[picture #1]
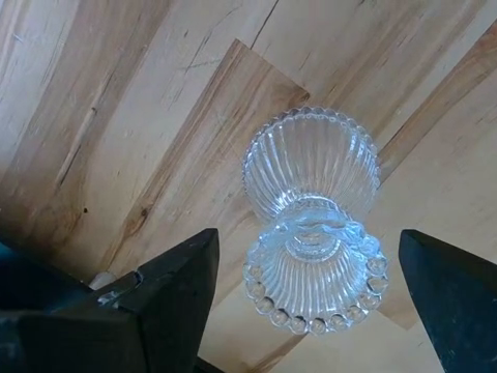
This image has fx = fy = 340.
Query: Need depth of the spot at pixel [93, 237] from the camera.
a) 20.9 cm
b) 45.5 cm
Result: a) 20.9 cm
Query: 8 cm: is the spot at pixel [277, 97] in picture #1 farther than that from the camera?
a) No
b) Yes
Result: b) Yes
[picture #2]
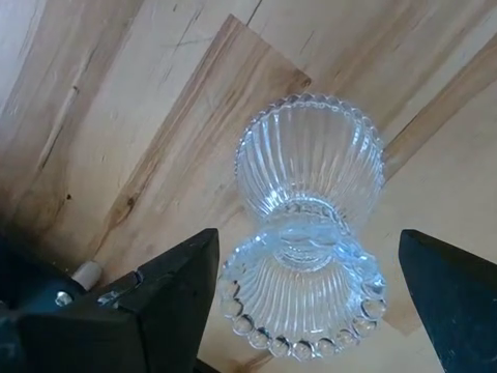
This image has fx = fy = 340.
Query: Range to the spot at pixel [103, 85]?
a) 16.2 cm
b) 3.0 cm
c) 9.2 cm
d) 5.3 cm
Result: a) 16.2 cm
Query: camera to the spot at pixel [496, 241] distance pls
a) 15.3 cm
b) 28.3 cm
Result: a) 15.3 cm
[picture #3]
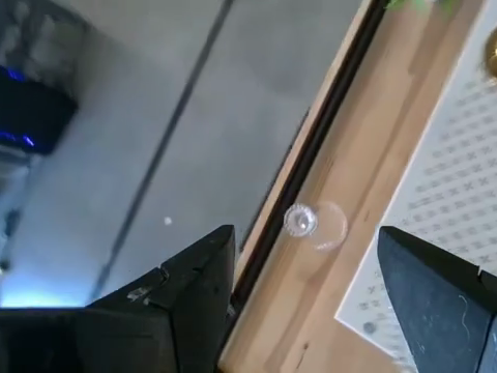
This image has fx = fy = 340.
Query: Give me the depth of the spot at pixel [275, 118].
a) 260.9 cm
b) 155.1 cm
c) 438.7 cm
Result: b) 155.1 cm
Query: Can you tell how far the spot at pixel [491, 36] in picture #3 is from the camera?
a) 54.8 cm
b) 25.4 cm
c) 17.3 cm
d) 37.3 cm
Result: b) 25.4 cm
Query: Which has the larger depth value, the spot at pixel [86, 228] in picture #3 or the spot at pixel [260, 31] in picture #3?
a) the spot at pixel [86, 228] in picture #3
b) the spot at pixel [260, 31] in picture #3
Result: a) the spot at pixel [86, 228] in picture #3
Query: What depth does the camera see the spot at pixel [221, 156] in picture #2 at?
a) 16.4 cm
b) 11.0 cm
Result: a) 16.4 cm
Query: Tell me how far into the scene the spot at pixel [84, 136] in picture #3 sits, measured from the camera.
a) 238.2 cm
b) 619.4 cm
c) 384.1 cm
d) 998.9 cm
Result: a) 238.2 cm
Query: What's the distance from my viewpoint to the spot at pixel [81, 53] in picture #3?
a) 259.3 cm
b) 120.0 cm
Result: a) 259.3 cm
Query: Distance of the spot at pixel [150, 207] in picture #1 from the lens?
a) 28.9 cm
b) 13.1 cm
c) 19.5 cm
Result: c) 19.5 cm
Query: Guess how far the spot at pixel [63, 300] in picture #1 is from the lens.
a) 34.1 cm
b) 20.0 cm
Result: b) 20.0 cm
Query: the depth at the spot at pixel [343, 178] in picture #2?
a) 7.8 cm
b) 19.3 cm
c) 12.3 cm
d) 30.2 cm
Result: c) 12.3 cm
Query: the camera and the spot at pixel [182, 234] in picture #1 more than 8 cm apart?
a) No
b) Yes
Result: b) Yes
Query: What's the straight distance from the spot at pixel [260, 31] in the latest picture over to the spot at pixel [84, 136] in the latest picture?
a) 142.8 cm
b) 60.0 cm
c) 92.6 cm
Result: a) 142.8 cm
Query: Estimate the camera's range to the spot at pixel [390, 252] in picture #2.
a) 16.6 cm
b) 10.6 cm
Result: a) 16.6 cm
